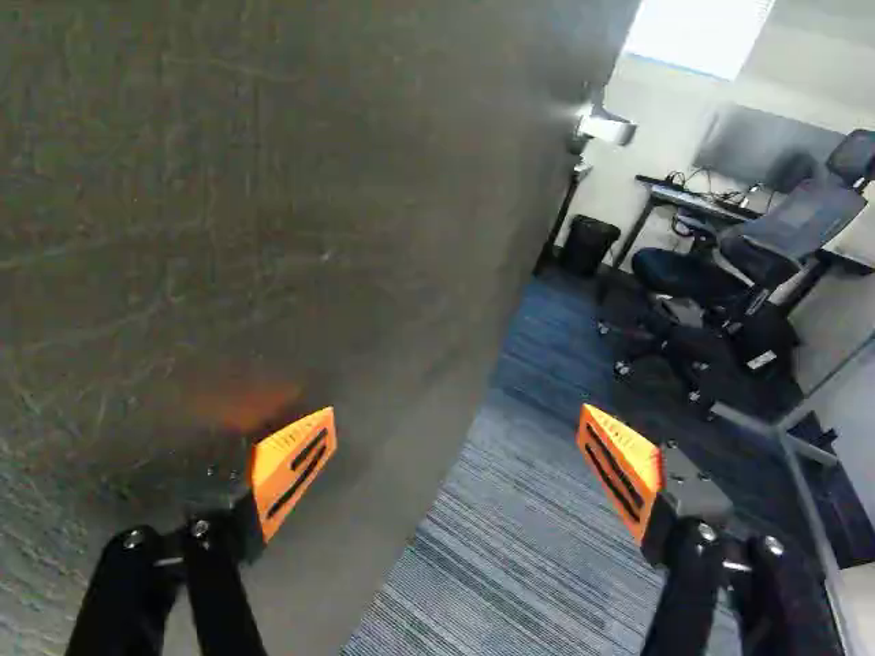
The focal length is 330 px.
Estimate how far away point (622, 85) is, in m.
2.15
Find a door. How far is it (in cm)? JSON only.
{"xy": [275, 179], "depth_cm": 10.6}
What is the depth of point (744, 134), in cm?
187.9
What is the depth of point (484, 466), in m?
1.14
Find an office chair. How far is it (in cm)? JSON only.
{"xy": [745, 261], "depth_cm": 143.0}
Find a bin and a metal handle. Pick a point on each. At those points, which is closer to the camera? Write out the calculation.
Bin: at (588, 245), depth ≈ 250.2 cm
Metal handle: at (604, 130), depth ≈ 38.8 cm
Compare the depths: 38.8 < 250.2
Closer to the camera: metal handle
